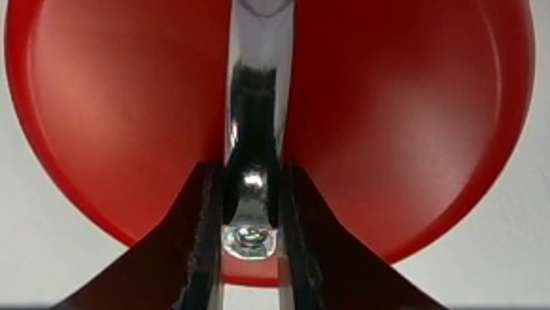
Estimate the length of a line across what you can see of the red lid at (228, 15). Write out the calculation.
Actual size ≈ 9.9 cm
Edge pixels: (10, 1), (532, 35)
Size in the image = √((532 − 10)² + (35 − 1)²) = 523 px
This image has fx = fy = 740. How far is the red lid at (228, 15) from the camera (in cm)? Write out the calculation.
Distance from the camera = focal length × actual size / size in the image = 740 × 9.9 / 523 = 14.0 cm
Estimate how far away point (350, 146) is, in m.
0.147
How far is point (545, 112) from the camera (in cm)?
26.3
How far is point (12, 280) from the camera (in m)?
0.388
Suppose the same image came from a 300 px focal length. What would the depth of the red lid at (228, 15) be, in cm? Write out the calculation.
Distance from the camera = focal length × actual size / size in the image = 300 × 9.9 / 523 = 5.7 cm
